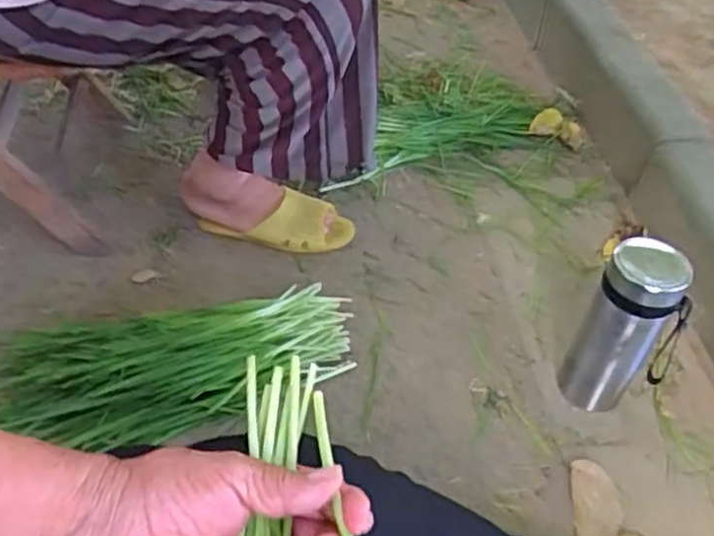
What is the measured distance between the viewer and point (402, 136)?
4.212 ft

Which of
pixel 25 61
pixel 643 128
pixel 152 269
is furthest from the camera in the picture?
pixel 643 128

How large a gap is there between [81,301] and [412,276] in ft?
1.57

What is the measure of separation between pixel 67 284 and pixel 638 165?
90.5 centimetres

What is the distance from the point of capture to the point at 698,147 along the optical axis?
113.2 centimetres

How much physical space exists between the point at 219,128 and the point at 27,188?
0.27m

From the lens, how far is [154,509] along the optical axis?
0.35 meters

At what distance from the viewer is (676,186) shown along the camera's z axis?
3.609ft

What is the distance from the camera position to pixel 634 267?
32.81 inches

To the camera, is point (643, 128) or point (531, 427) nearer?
point (531, 427)

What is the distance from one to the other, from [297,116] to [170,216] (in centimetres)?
31.4

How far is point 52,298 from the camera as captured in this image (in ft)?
3.34

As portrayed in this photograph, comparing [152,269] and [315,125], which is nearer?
[315,125]

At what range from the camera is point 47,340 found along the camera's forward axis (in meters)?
0.95

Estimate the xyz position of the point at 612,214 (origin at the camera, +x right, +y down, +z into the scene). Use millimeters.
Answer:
(418, -88, 1226)

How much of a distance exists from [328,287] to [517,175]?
425mm

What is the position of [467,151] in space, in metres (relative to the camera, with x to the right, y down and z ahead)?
(0.195, -0.207, 1.315)

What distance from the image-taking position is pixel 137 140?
49.70 inches

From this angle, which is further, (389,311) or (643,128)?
(643,128)

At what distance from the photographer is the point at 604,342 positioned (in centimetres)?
88.9

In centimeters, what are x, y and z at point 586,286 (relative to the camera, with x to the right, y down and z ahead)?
(34.0, 2.7, 110.9)

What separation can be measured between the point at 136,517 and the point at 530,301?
31.69 inches

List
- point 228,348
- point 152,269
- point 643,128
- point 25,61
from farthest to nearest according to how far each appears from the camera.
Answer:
point 643,128 > point 152,269 > point 228,348 > point 25,61
